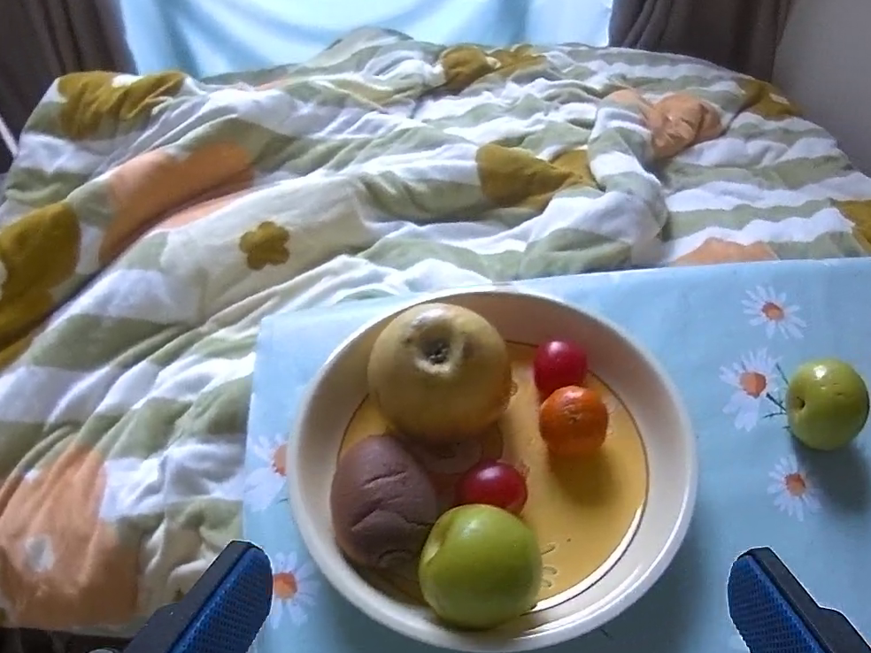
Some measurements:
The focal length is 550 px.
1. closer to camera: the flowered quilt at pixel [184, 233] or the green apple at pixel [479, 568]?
the green apple
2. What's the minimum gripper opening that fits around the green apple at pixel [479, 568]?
4.9cm
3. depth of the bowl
26.6cm
